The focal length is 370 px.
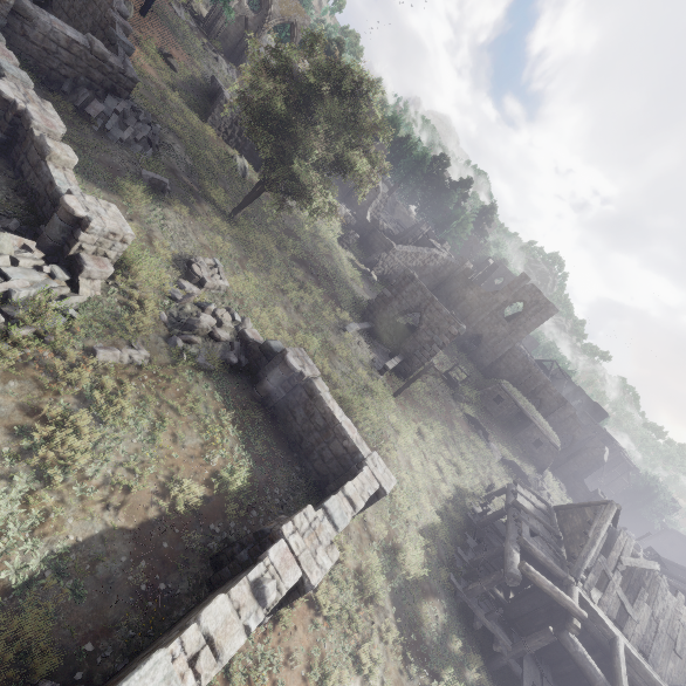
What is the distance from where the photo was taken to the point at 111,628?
6.50 m

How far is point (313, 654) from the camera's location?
905cm

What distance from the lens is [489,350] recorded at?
4456 centimetres

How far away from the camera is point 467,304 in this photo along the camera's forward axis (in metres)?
45.3

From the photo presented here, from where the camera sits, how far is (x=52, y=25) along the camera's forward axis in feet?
46.5

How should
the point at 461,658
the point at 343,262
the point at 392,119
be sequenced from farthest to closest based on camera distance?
the point at 392,119 → the point at 343,262 → the point at 461,658

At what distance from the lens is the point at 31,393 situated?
7883mm

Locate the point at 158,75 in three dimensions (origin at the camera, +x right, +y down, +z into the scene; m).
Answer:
(-12.02, -17.45, 25.07)

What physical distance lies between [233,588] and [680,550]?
281 ft

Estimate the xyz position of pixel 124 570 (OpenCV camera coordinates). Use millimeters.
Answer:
(-4200, 4393, 7151)

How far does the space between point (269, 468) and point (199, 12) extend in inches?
2475

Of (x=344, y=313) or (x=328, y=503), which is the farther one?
(x=344, y=313)

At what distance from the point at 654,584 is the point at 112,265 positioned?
1001 inches

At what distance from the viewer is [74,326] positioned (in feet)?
31.4

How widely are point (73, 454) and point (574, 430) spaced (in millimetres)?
47933

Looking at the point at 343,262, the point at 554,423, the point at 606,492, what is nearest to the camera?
the point at 343,262

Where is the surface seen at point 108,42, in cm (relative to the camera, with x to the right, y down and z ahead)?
(-1025, -1312, 1684)

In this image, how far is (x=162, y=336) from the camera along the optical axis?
11756 mm

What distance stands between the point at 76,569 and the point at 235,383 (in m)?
6.98

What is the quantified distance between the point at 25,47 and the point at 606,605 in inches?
1239

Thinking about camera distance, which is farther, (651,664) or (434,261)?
(434,261)

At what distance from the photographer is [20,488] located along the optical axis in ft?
22.1

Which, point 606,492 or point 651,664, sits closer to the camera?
point 651,664
